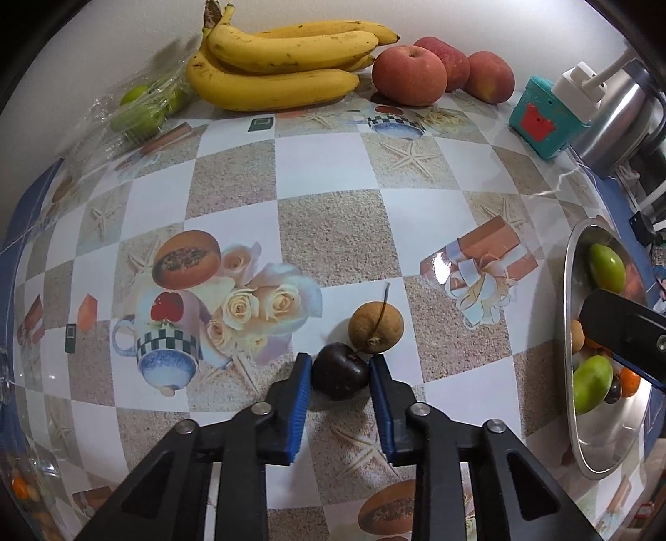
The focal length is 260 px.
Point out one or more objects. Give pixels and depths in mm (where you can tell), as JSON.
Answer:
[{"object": "table", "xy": [333, 175], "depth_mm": 160}, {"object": "teal box", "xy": [545, 121]}, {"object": "bananas", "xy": [282, 58]}, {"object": "dark plum", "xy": [339, 371], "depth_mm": 110}, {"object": "brown fruit", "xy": [376, 327], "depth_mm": 111}]

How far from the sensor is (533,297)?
0.145 meters

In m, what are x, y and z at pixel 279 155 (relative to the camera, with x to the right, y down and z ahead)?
(-0.042, -0.101, 0.164)

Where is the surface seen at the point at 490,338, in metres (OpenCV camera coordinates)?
(0.095, 0.028, 0.136)

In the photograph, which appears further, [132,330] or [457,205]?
[457,205]

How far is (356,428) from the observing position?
0.393 ft

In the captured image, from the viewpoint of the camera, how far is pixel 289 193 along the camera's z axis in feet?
0.506

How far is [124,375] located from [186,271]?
8.4cm

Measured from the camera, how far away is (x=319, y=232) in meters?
0.148

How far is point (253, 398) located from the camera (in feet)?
0.399

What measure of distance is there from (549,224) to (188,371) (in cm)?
29.8

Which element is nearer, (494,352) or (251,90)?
(494,352)

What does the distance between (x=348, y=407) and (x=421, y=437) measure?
6.2 centimetres

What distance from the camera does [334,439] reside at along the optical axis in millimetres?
118

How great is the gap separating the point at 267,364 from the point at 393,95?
0.248m

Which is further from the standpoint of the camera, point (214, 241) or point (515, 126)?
point (515, 126)

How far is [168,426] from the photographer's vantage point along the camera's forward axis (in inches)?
4.40

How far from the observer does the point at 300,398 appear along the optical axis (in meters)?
0.085
